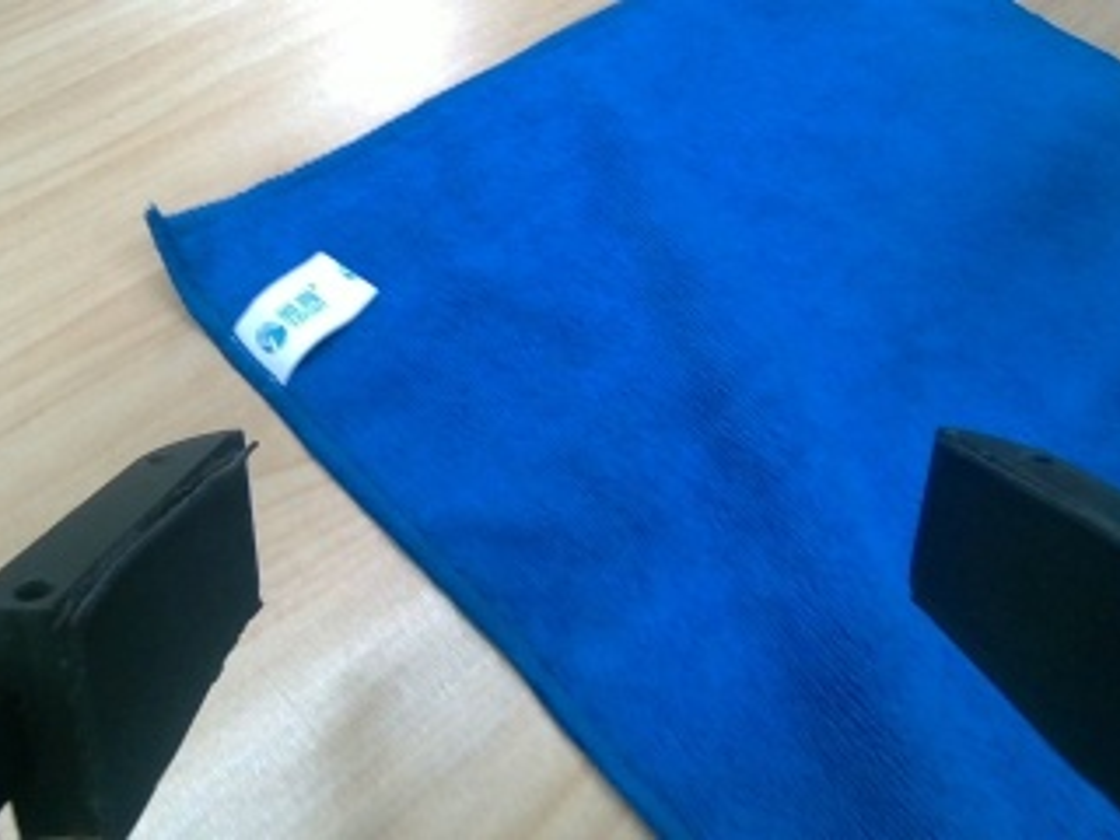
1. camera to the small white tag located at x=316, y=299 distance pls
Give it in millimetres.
~194 millimetres
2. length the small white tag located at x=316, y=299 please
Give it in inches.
~1.3 inches
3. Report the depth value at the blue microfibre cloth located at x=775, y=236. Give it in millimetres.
~214 millimetres
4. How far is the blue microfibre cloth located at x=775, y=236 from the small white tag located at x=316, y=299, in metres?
~0.128 metres
